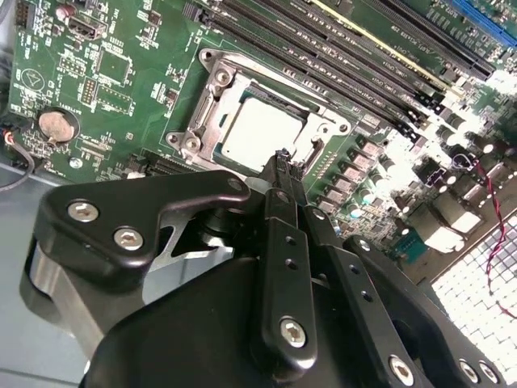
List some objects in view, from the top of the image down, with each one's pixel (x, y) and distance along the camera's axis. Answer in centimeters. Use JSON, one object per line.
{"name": "green computer motherboard", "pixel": [378, 99], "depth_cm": 19.3}
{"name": "red wire", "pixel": [498, 246], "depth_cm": 18.1}

